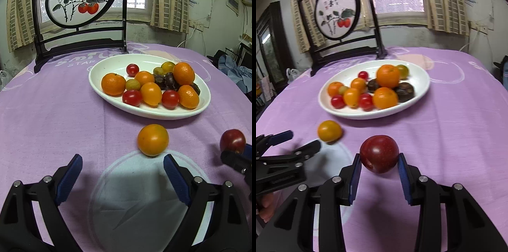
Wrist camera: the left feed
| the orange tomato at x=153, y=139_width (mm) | 38 |
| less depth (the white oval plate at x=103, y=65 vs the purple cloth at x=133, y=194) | purple cloth |
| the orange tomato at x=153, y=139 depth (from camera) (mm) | 124 |
